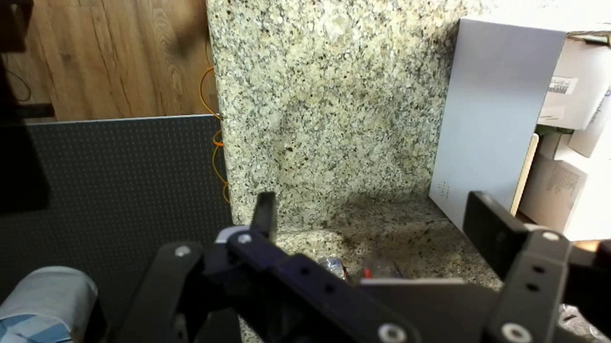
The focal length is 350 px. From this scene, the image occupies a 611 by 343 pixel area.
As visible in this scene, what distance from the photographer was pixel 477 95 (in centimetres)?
63.0

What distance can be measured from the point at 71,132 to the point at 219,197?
67.4 centimetres

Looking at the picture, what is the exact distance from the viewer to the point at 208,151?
5.252ft

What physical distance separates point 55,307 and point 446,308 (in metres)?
1.920

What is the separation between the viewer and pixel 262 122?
695 mm

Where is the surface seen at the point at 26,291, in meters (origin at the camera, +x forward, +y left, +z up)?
(1.580, 1.267, -0.539)

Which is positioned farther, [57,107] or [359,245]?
[57,107]

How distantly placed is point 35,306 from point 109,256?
1.114 feet

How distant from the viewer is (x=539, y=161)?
0.695m

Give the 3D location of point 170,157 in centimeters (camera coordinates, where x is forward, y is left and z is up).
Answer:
(158.4, 62.1, 6.7)

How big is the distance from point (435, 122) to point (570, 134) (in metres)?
0.236

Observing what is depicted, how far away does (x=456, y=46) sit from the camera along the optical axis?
687 millimetres

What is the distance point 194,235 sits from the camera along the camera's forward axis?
176.0cm

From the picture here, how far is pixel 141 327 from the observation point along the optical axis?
8.0cm

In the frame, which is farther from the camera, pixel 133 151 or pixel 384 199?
pixel 133 151

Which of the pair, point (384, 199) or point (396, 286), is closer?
point (396, 286)

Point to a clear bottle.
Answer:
[332,268]

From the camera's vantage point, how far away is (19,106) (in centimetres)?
140.0
